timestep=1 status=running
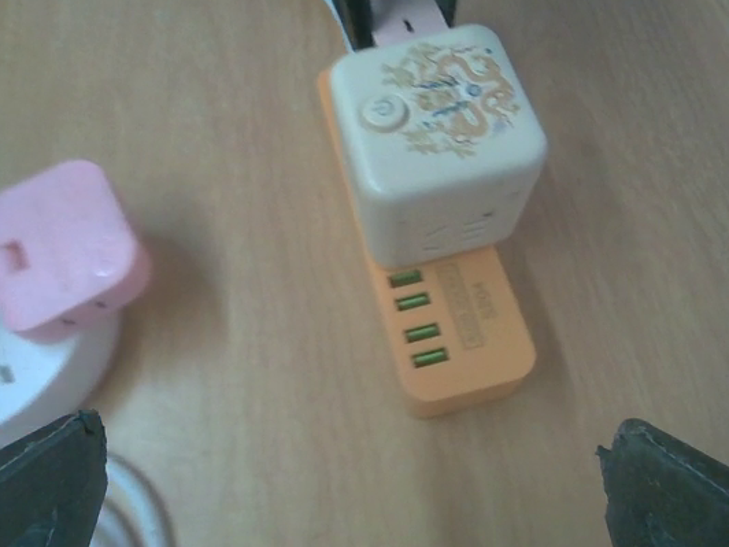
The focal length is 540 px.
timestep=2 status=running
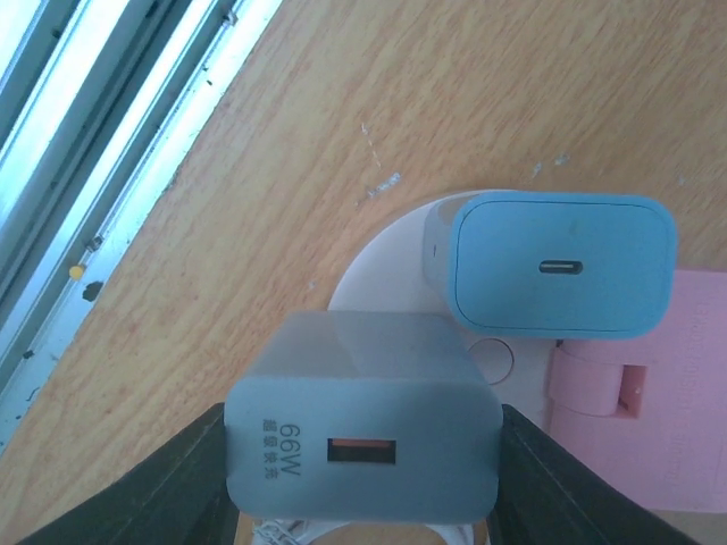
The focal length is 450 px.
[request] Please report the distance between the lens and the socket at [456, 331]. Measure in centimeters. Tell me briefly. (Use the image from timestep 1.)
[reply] Close to 19.3 cm.
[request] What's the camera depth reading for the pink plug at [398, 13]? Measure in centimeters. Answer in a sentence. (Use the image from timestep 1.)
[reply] It's 20.1 cm away.
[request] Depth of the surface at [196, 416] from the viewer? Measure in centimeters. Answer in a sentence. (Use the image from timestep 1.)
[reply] It's about 21.7 cm away.
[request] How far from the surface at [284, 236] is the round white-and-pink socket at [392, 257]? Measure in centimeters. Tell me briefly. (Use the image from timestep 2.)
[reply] Roughly 3.7 cm in a straight line.
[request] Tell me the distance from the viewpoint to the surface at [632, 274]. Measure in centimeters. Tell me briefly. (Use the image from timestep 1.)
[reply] Close to 23.2 cm.
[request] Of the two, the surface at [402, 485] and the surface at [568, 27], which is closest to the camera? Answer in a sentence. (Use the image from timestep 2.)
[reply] The surface at [402, 485] is nearer the lens.
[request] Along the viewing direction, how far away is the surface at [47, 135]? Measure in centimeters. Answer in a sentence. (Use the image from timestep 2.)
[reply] It's about 13.4 cm away.
